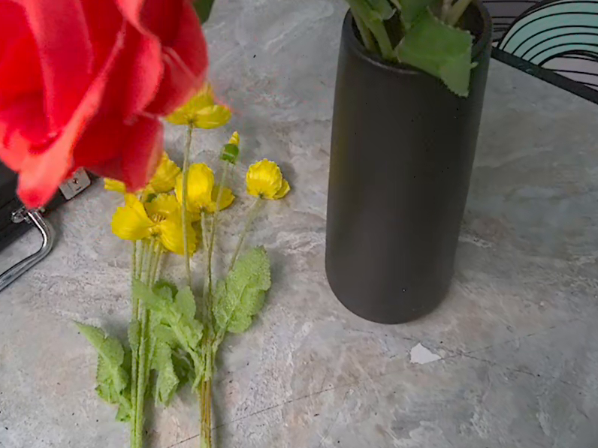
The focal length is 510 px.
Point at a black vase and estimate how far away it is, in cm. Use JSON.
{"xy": [405, 127], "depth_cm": 25.8}
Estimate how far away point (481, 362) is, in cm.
37.1
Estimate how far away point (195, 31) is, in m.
0.096
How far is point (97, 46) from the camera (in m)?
0.087
